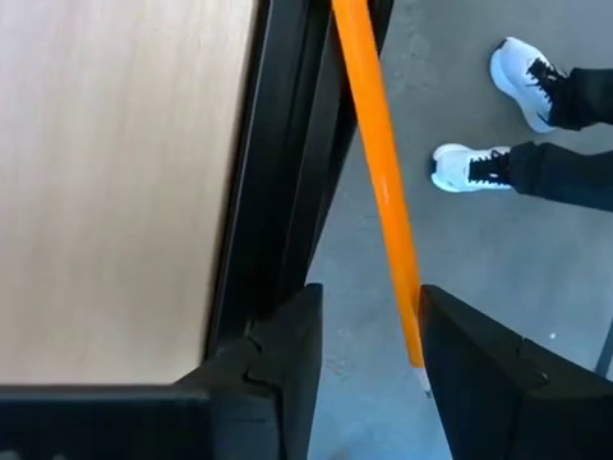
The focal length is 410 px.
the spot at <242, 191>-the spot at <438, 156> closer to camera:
spot at <242, 191>
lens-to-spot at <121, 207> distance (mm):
98
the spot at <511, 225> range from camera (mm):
1037
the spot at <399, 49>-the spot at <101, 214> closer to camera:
spot at <101, 214>
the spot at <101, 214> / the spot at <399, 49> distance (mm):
897
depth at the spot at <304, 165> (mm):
101
